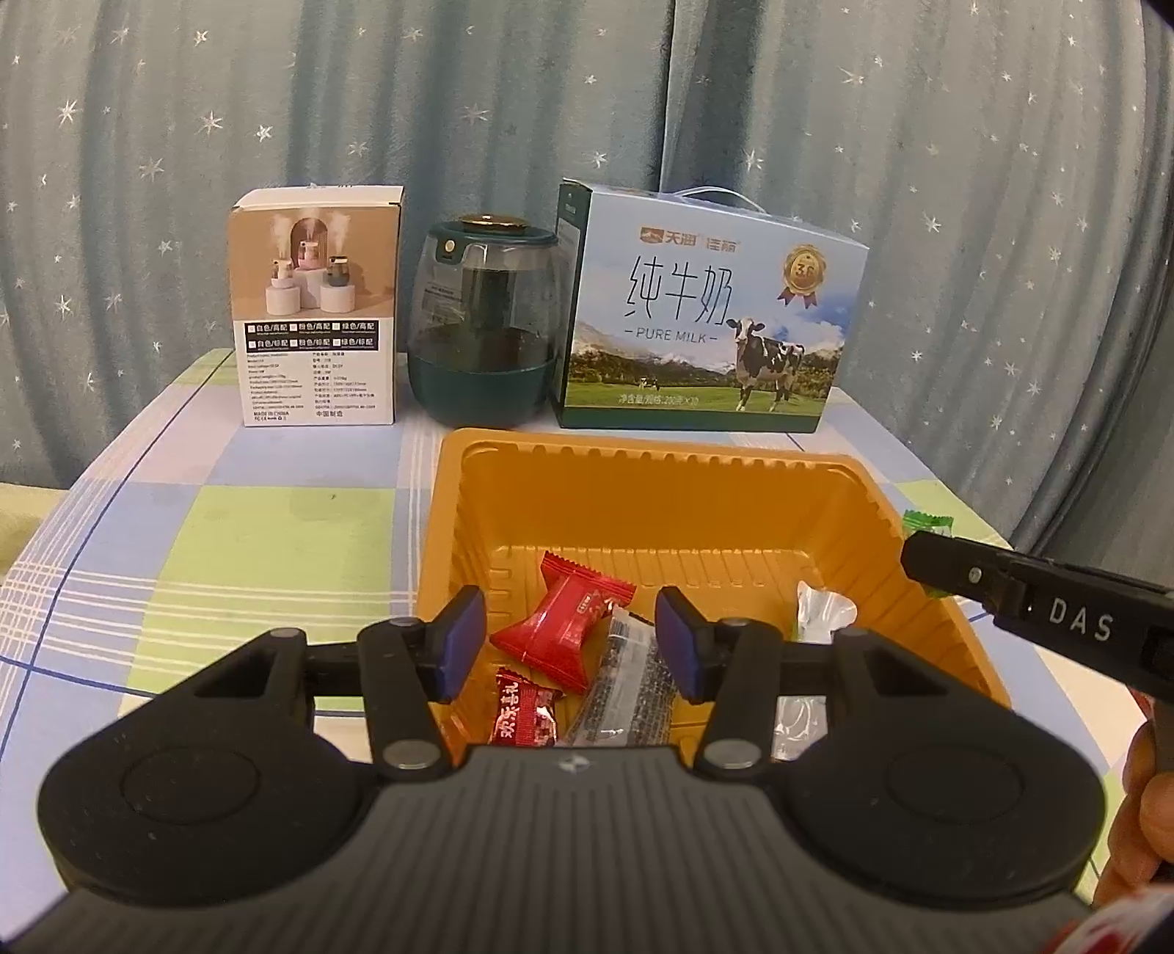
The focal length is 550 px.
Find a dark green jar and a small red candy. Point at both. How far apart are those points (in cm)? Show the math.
Dark green jar: pixel (483, 319), depth ≈ 40.3 cm
Small red candy: pixel (523, 720), depth ≈ 21.9 cm
Difference in the image plane ≈ 22.6 cm
Depth difference = 40.3 - 21.9 = 18.4 cm
Straight-line distance = sqrt(difference in the image plane^2 + depth difference^2) = sqrt(22.6^2 + 18.4^2) = 29.1 cm
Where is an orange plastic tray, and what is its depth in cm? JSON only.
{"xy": [731, 528], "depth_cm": 34.3}
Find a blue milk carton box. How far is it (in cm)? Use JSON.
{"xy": [703, 316], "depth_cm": 44.3}
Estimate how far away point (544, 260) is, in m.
0.40
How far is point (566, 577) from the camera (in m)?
0.27
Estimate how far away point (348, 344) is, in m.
0.40
